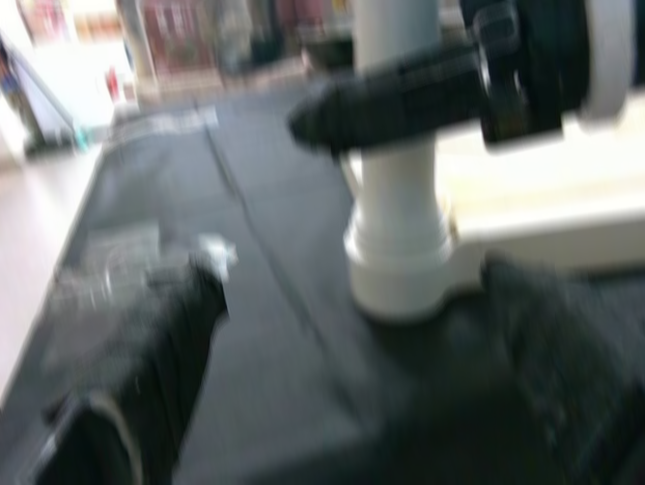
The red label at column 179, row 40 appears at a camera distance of 44.4 inches.
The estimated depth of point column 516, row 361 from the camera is 3.4 inches.
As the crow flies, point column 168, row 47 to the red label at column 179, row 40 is 1.3 inches.
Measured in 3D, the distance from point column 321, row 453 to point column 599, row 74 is 6.5 inches.
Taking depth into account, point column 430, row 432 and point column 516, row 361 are 4.1 inches apart.
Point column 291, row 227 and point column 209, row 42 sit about 40.1 inches from each other.
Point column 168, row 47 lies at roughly 44.4 inches from the camera.
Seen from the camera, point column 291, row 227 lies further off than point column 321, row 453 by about 6.5 inches.
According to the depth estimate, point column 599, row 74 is 5.0 inches from the camera.
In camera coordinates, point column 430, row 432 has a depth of 6.9 inches.
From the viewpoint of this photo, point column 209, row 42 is 45.3 inches away.
